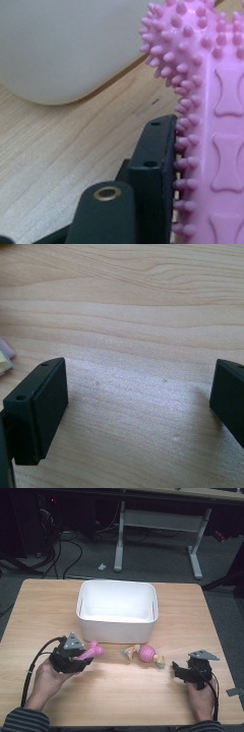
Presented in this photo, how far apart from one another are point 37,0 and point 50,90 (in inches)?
2.22

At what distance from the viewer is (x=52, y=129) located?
19.7 cm

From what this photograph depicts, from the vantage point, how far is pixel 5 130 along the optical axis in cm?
20.1

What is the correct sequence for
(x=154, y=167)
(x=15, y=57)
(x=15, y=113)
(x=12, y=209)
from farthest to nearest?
(x=15, y=113), (x=12, y=209), (x=15, y=57), (x=154, y=167)

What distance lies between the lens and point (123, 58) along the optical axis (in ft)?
0.62

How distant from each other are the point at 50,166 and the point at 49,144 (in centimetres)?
1.3

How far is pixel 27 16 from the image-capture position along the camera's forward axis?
0.449 feet

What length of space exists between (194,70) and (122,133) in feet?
0.33

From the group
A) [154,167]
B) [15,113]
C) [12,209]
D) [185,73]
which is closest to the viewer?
[154,167]

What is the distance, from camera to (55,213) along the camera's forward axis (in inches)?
6.88

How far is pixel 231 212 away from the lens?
7.5cm

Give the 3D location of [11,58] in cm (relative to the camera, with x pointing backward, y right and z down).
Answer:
(-15.5, -4.7, -2.8)

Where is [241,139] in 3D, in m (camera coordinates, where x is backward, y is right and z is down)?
(-0.081, 0.032, 0.005)

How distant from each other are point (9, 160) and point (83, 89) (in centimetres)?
5.6

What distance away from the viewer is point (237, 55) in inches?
3.47

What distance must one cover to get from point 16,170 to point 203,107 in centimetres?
13.1

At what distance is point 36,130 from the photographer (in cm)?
19.8

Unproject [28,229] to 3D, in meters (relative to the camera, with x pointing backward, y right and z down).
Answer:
(-0.174, -0.045, 0.054)

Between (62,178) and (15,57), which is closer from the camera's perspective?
(15,57)

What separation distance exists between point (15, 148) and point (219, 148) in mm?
141

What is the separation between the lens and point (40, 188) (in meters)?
0.18

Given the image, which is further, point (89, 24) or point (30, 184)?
point (30, 184)

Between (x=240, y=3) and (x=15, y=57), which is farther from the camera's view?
(x=240, y=3)
